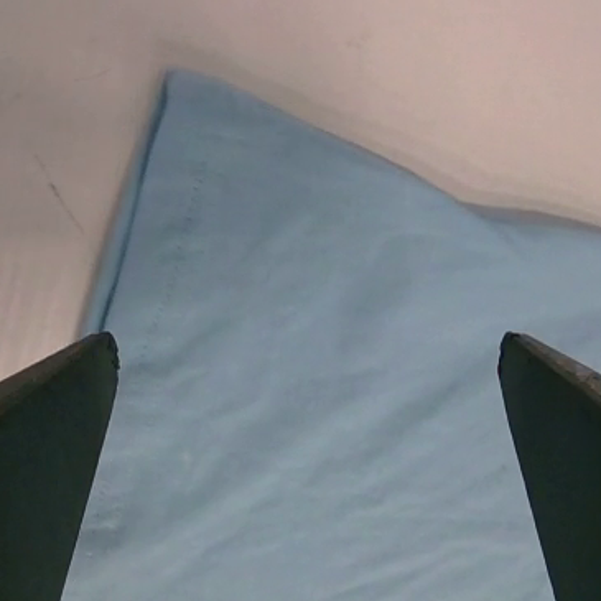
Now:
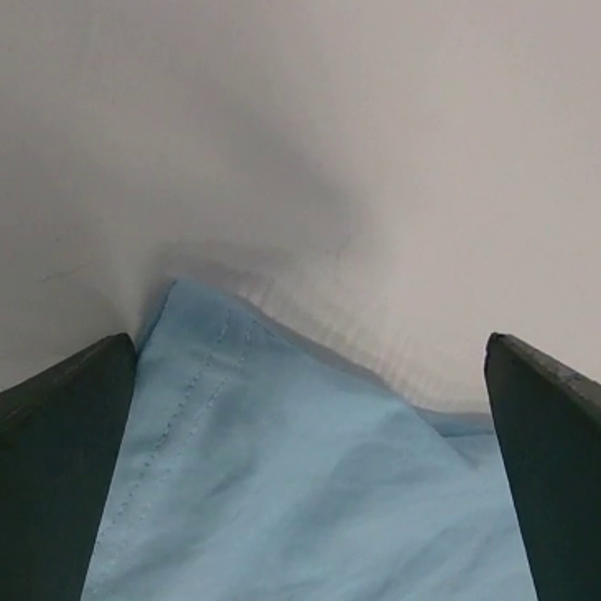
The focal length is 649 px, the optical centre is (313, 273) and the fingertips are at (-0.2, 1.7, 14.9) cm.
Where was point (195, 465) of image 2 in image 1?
[224, 248]
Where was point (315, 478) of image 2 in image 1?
[354, 267]
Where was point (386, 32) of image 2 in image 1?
out of view
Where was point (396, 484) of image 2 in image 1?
[439, 272]
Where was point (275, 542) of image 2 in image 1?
[327, 330]
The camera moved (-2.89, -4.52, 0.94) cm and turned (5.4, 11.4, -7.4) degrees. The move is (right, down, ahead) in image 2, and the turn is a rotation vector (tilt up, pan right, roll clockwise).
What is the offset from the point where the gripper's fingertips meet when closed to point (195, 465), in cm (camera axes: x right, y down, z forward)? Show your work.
Match in image 1: (224, 248)
Lens distortion: small
Without the rotation = (224, 248) rotated by (-5.4, -11.4, 7.4) degrees = (87, 289)
Disparity in y = 289 - 465 = -176 px
Pixels from centre = 289 - 273 = 16 px
Depth = (focal length · move down - pixels from centre · move ahead) / disparity = (649 · (-4.52) - 16 · 0.94) / (-176) = (-2933.48 - 15.04) / (-176) = -2948.52 / (-176) = 16.8 cm
Right of the camera = (x - centre x) · depth / focal length = (195 - 313) · 16.8 / 649 = -3.1 cm
Down from the camera = (y - centre y) · depth / focal length = (465 - 273) · 16.8 / 649 = 5.0 cm
Offset = (right, down, depth) - fingertips = (-3.1, 5.0, 16.8) - (-0.2, 1.7, 14.9) = (-2.9, 3.3, 1.9) cm
Between the fingers? no
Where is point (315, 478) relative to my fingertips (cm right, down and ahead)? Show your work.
Match in image 1: (354, 267)
Lens distortion: small
Without the rotation = (354, 267) rotated by (-5.4, -11.4, 7.4) degrees = (221, 325)
Disparity in y = 325 - 478 = -153 px
Pixels from centre = 325 - 273 = 52 px
Depth = (focal length · move down - pixels from centre · move ahead) / disparity = (649 · (-4.52) - 52 · 0.94) / (-153) = (-2933.48 - 48.88) / (-153) = -2982.36 / (-153) = 19.5 cm
Right of the camera = (x - centre x) · depth / focal length = (315 - 313) · 19.5 / 649 = 0.1 cm
Down from the camera = (y - centre y) · depth / focal length = (478 - 273) · 19.5 / 649 = 6.2 cm
Offset = (right, down, depth) - fingertips = (0.1, 6.2, 19.5) - (-0.2, 1.7, 14.9) = (0.3, 4.5, 4.6) cm
Between the fingers? no
